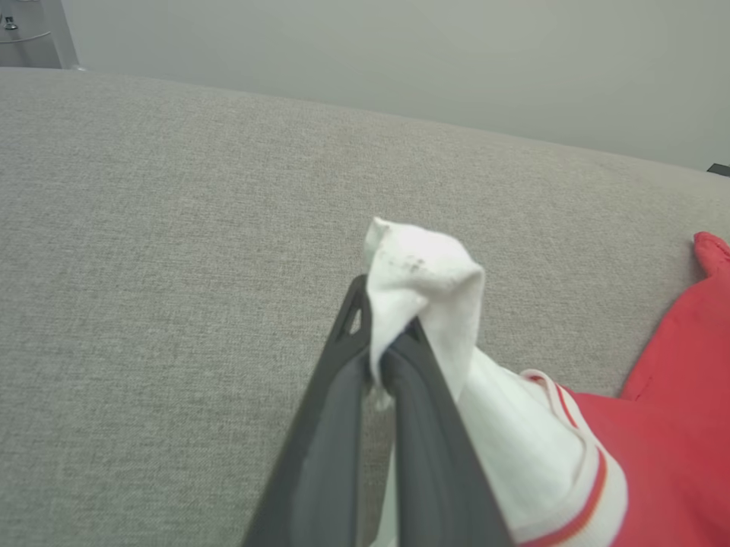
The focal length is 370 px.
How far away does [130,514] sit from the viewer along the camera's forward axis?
128 mm

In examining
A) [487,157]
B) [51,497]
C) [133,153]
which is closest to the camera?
[51,497]

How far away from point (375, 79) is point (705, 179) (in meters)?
0.464

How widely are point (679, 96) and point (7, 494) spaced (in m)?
0.884

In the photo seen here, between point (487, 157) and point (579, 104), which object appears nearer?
point (487, 157)

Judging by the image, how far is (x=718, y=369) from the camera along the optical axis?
0.708 ft

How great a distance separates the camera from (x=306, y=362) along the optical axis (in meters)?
0.172

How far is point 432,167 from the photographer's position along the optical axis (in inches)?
11.90

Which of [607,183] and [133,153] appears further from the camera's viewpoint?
[607,183]

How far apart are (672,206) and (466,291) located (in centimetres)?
39.2

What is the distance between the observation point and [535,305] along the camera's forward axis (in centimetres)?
22.2

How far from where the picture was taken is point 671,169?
0.448 m

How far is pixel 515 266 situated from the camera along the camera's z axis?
0.789 ft

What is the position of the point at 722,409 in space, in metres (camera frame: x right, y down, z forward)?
(0.198, 0.075, 0.200)

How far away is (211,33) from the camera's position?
0.505 meters

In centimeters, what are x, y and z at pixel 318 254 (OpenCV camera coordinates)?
(-2.7, -1.1, 21.3)

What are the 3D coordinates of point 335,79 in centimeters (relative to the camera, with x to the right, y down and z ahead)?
(-4.5, -30.0, 55.9)

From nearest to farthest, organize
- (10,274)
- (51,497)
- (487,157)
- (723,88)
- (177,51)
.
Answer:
(51,497) → (10,274) → (487,157) → (177,51) → (723,88)

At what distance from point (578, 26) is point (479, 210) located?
44.7cm

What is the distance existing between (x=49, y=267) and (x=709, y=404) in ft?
1.160

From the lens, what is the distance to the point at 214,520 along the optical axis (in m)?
0.132

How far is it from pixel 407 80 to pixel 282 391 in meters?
0.542

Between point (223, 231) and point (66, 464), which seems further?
point (223, 231)
